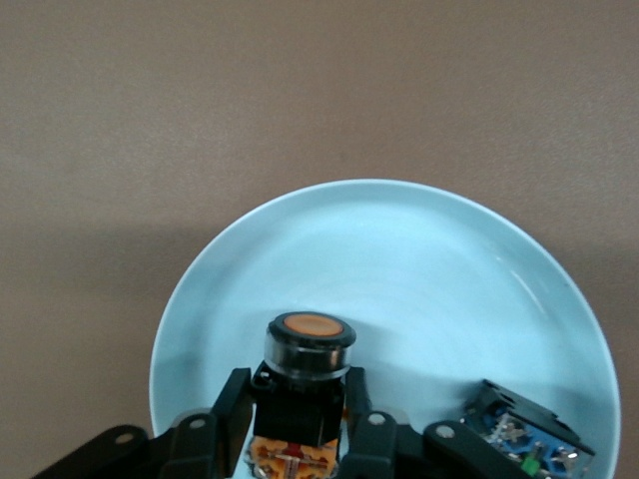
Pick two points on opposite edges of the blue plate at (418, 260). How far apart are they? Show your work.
Real span ≈ 16.5 cm
Opposite edges: (172, 296), (604, 341)
Apparent span = √((604 - 172)² + (341 - 296)²) = 434 px
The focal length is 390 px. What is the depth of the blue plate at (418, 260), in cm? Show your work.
Distance = focal length × real span / apparent span = 390 × 16.5 / 434 = 14.8 cm
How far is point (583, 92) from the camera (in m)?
0.148
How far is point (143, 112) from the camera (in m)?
0.177
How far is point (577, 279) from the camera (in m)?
0.154
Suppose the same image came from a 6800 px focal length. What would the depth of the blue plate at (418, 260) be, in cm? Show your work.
Distance = focal length × real span / apparent span = 6800 × 16.5 / 434 = 258.5 cm
